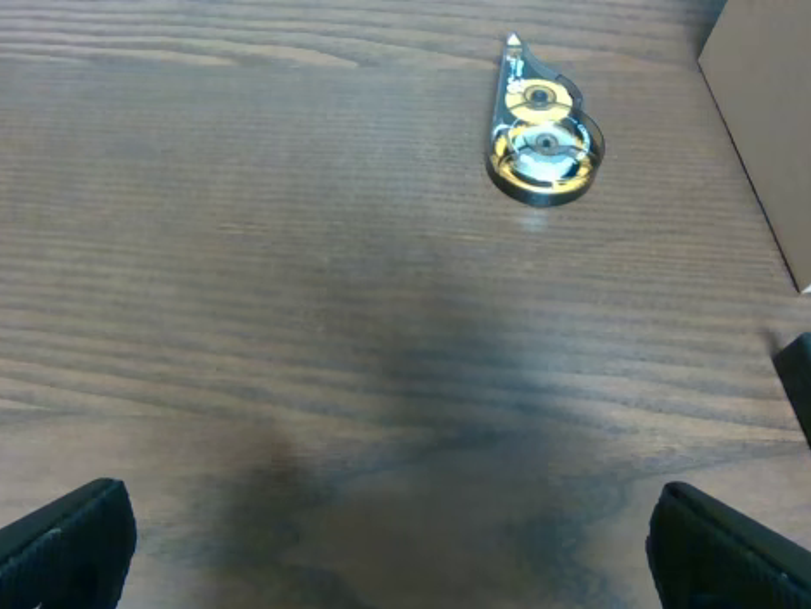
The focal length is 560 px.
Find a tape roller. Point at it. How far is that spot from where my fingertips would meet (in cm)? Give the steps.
Where the fingertips would meet: pixel (382, 511), depth: about 9.5 cm
Tape roller: pixel (545, 153), depth: about 22.7 cm
Forward = object depth - fingertip depth = 22.7 - 9.5 = 13.2 cm
Right of the fingertips: about 6.5 cm
Down from the fingertips: about -9.8 cm
Straight-line distance = sqrt(forward^2 + right^2 + down^2) = sqrt(13.2^2 + 6.5^2 + (-9.8)^2) = 17.7 cm
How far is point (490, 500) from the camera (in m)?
0.174
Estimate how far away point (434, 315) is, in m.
0.206
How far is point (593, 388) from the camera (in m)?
0.191
